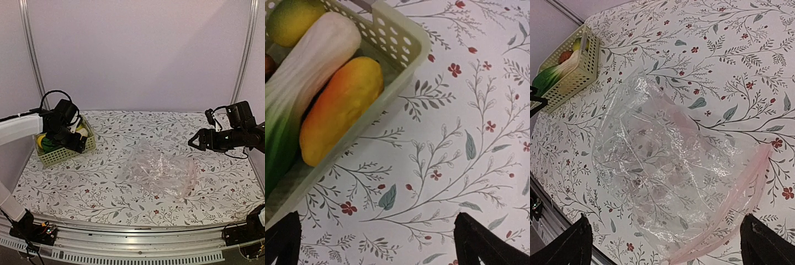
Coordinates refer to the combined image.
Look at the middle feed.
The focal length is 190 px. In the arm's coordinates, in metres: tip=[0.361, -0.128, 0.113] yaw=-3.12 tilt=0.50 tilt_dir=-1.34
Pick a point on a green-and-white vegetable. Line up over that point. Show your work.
Green-and-white vegetable: at (274, 110)
Spot straight below the gripper: (389, 180)
Gap right in the image ≈ -0.093 m
Gap up in the image ≈ 0.071 m
Image right, in the arm's axes = (cos(yaw), sin(yaw)) = (cos(-3.12), sin(-3.12)) = (-1.000, -0.022)
Image up, in the arm's axes = (-sin(yaw), cos(yaw)) = (0.022, -1.000)
Move = gap right × image right + gap up × image up = -0.093 × (-1.000, -0.022) + 0.071 × (0.022, -1.000) = (0.095, -0.069) m
New position = tip + move = (0.361, -0.128) + (0.095, -0.069) = (0.456, -0.197) m
Length of the move = √(0.095² + (-0.069)²) = 0.117 m
Lined up already (within 0.02 m)? 0.117 ≥ 0.02, so no
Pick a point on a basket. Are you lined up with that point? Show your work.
Basket: at (406, 41)
Spot straight below the gripper: (389, 180)
Gap right in the image ≈ 0.019 m
Gap up in the image ≈ 0.126 m
Image right, in the arm's axes = (cos(yaw), sin(yaw)) = (cos(-3.12), sin(-3.12)) = (-1.000, -0.022)
Image up, in the arm's axes = (-sin(yaw), cos(yaw)) = (0.022, -1.000)
Move = gap right × image right + gap up × image up = 0.019 × (-1.000, -0.022) + 0.126 × (0.022, -1.000) = (-0.016, -0.126) m
New position = tip + move = (0.361, -0.128) + (-0.016, -0.126) = (0.345, -0.254) m
Length of the move = √((-0.016)² + (-0.126)²) = 0.127 m
Lined up (within 0.02 m)? 0.127 ≥ 0.02, so no
